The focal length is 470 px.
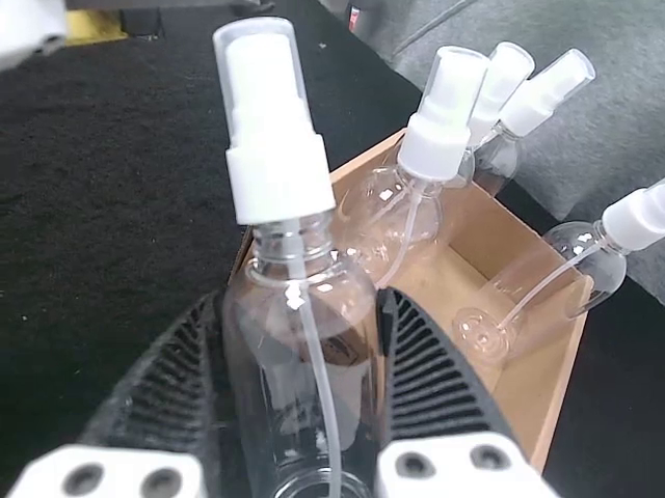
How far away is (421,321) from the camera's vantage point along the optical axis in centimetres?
12.0

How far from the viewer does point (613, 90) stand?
12.88 inches

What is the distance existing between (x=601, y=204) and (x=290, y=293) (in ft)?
1.153

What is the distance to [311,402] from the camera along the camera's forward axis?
4.82 inches

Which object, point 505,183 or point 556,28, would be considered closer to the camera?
point 505,183

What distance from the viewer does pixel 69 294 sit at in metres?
0.212

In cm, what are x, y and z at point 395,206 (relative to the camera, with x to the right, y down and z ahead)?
(2.7, -1.5, 18.7)

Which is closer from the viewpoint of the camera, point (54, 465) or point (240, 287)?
point (54, 465)

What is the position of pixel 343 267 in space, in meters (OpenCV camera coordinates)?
(0.004, 0.006, 0.127)

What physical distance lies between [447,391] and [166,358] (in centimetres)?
6.1

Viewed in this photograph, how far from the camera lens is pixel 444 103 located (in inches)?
6.20

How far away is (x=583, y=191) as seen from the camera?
380 millimetres

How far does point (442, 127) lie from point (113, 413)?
0.129 m

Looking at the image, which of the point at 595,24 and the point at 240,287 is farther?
the point at 595,24

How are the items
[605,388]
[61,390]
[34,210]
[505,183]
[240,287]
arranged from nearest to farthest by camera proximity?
1. [240,287]
2. [61,390]
3. [34,210]
4. [505,183]
5. [605,388]

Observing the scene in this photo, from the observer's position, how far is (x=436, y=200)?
18.8 cm

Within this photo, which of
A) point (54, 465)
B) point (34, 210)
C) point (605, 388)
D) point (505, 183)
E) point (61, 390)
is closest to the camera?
point (54, 465)

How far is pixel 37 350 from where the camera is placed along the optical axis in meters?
0.193

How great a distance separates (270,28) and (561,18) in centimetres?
30.7

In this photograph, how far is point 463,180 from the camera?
22.7 centimetres

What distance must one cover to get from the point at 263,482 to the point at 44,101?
252 mm

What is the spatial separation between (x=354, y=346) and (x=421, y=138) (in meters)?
0.080

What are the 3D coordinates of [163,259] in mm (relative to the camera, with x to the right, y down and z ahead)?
(-83, 8, 241)
